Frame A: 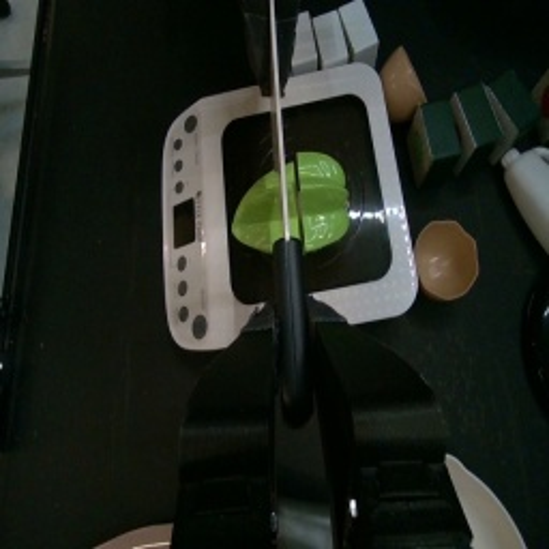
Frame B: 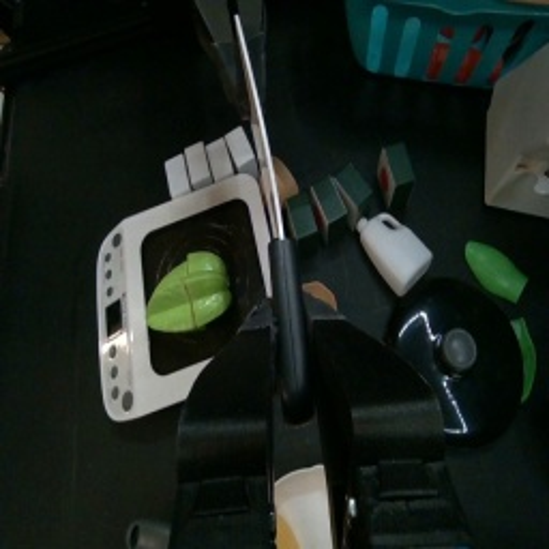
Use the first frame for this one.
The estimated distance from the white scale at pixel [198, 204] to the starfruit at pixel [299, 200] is 3.6 in.
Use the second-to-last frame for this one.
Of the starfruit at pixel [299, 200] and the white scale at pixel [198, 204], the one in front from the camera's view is the starfruit.
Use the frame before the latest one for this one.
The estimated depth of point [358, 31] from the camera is 10.5 in.
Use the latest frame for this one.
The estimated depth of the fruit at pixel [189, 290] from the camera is 10.9 in.
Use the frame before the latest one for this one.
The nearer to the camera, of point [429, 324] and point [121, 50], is point [429, 324].
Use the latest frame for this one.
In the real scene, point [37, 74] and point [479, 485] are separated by 26.4 in, point to point.
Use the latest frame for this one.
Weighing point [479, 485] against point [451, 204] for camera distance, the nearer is point [479, 485].
